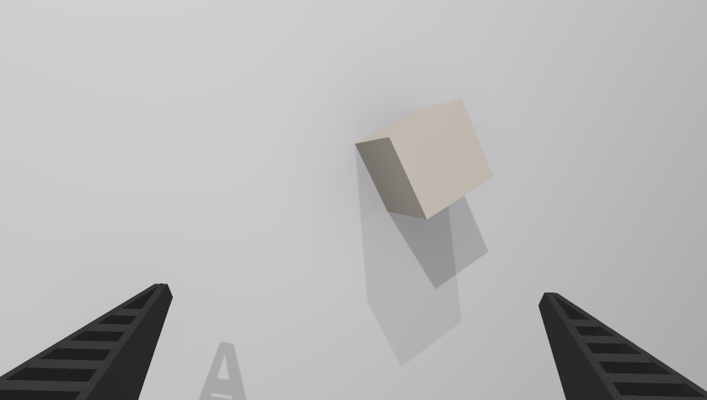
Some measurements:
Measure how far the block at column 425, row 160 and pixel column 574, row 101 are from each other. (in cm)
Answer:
roughly 10.9 cm
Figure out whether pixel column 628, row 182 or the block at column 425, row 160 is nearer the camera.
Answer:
The block at column 425, row 160, I think.
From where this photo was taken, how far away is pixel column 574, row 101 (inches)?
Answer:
Somewhere near 7.6 in.
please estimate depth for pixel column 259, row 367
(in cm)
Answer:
The camera is 14.7 cm from pixel column 259, row 367.
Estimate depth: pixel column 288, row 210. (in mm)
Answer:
147 mm.
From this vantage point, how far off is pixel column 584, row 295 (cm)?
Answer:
Looks like 20.4 cm.
